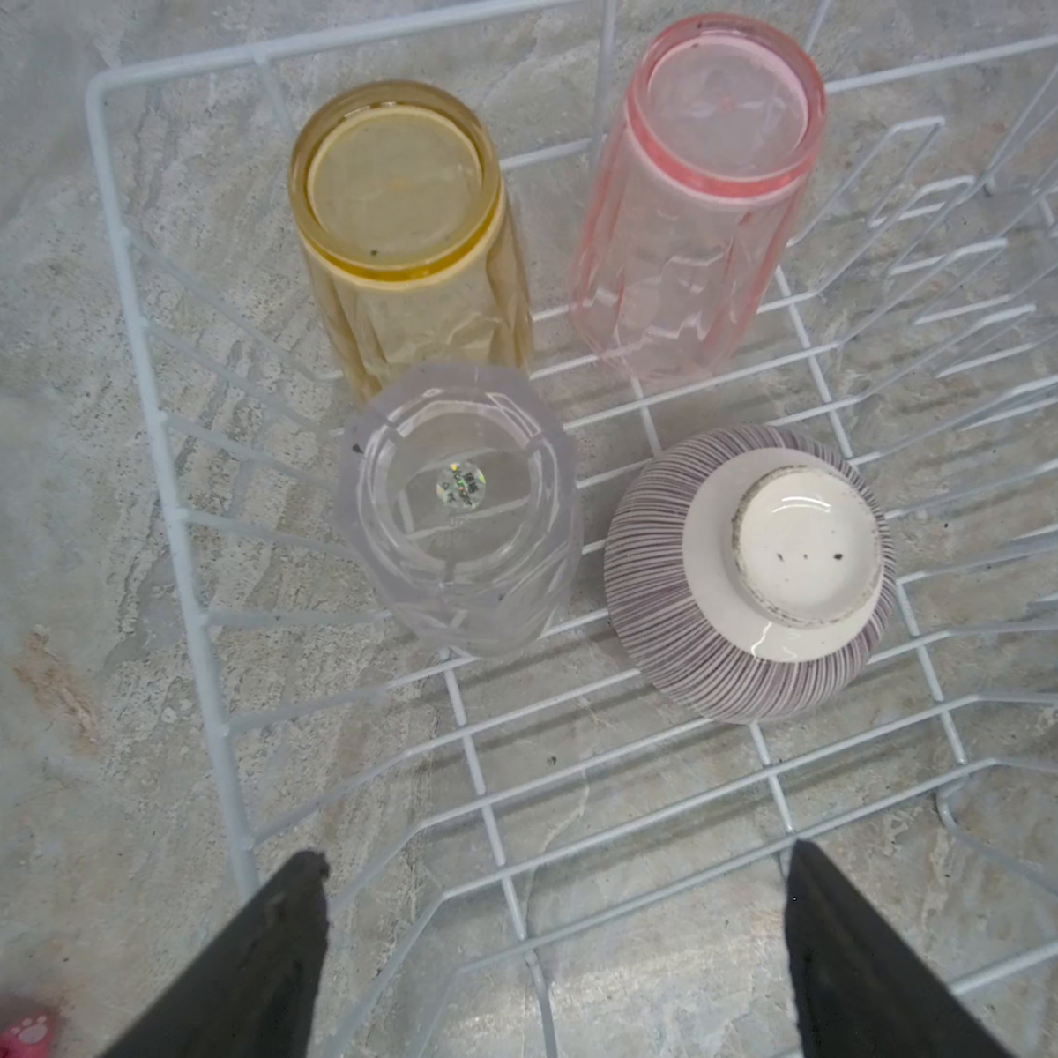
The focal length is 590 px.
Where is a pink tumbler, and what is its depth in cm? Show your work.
Pixel: (700, 191)
Edges: (598, 161), (790, 238)
Size in pixels = sqrt((790 - 598)**2 + (238 - 161)**2) = 207 px
Physical size ~ 6.9 cm
Depth = focal length * physical size / size in pixels = 590 * 6.9 / 207 = 19.7 cm
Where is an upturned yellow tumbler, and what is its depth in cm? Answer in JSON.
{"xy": [407, 228], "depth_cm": 17.0}
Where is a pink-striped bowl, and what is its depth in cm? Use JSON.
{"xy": [754, 568], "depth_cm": 19.0}
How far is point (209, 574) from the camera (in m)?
0.261
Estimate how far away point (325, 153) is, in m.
0.173
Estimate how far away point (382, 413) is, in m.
0.159
